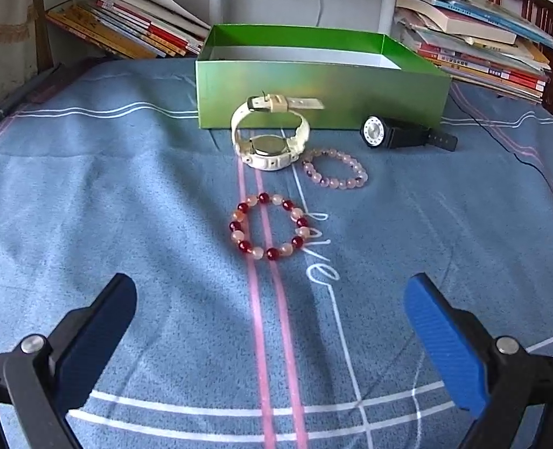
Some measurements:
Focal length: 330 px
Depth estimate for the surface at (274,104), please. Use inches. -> It's 9.5in away.
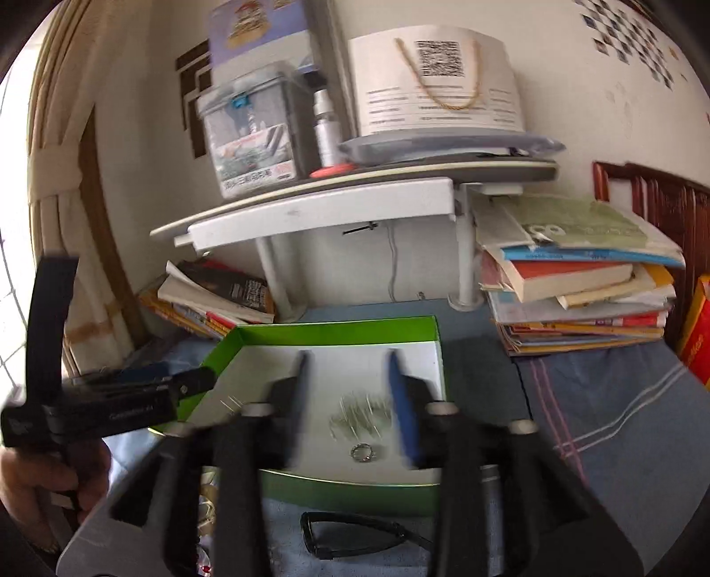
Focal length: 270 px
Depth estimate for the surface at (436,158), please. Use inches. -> It's 7.9in away.
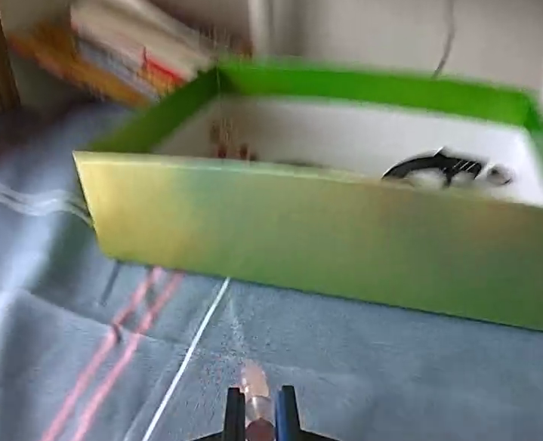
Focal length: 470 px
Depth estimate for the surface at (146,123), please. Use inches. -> It's 12.2in away.
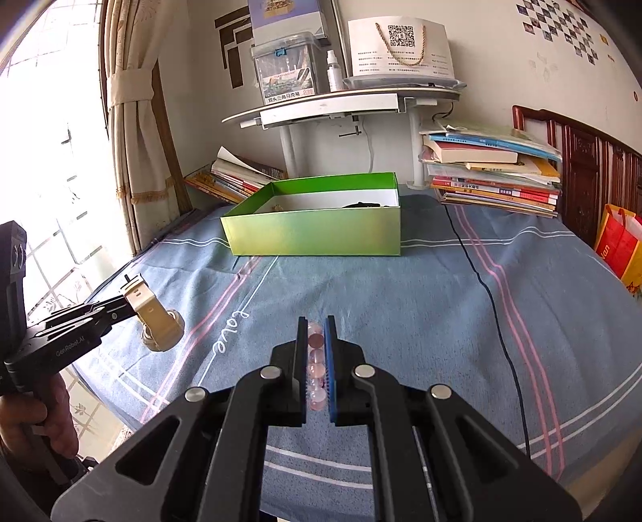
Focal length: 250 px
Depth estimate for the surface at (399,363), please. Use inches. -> It's 7.6in away.
